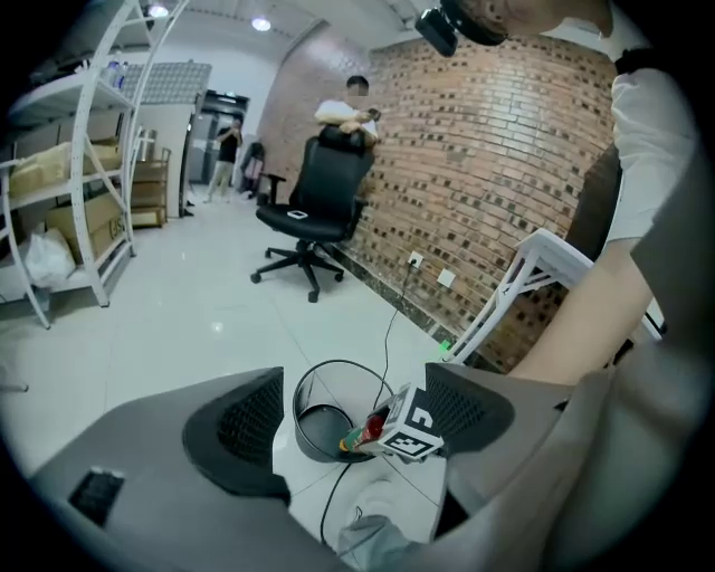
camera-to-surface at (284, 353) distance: 654 mm
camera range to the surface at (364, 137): 1004 mm
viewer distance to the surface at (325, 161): 1050 mm
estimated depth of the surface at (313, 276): 1061 mm
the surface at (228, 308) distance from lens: 724 mm
